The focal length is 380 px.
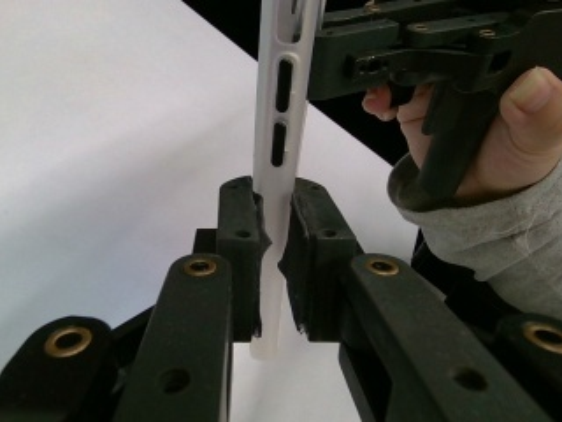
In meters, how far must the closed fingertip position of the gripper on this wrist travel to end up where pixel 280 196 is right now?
0.006

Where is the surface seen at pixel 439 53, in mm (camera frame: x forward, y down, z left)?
(141, -56, -56)

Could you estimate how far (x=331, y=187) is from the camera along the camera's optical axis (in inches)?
16.34

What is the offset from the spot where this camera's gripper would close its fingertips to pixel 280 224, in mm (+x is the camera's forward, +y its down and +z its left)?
(6, 2, 0)

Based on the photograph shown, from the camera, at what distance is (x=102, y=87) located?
1.035 ft

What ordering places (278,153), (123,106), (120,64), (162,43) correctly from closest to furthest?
(278,153), (123,106), (120,64), (162,43)

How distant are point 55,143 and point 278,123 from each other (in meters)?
0.219

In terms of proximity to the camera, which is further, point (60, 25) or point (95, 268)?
point (60, 25)

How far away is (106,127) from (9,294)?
153 millimetres

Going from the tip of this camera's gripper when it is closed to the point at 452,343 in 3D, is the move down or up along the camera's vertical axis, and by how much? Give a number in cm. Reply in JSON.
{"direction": "down", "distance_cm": 1.8}

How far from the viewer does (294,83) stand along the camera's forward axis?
0.096 m

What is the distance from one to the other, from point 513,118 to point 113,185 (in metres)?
0.233

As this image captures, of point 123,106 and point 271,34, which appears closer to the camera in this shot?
point 271,34

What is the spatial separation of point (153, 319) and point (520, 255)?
265 mm

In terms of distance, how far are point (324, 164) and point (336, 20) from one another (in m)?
0.294

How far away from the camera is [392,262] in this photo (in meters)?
0.081

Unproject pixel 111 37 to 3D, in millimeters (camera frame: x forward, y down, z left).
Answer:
(368, -175, 171)

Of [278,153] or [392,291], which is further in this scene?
[278,153]

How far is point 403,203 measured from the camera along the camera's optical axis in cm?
27.7

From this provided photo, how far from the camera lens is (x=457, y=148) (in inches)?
8.41

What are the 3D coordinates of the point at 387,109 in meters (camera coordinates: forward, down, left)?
(0.197, -0.051, -0.053)

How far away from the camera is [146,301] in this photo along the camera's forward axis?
21.9 centimetres

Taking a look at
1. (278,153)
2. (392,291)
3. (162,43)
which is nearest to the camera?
(392,291)

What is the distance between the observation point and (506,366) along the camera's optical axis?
6.3cm

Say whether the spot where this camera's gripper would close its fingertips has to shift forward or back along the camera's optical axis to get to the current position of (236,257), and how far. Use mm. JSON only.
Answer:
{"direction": "back", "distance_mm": 29}

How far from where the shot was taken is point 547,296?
0.276 meters
